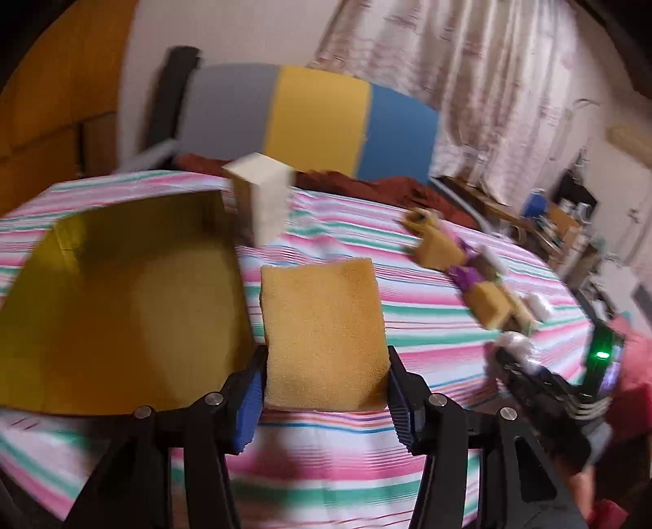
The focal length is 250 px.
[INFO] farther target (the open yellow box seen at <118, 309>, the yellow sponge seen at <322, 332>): the open yellow box
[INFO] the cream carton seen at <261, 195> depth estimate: 23.4 cm
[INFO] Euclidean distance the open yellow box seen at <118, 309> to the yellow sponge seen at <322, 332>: 21.4 cm
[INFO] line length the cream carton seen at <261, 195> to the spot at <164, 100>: 104.7 cm
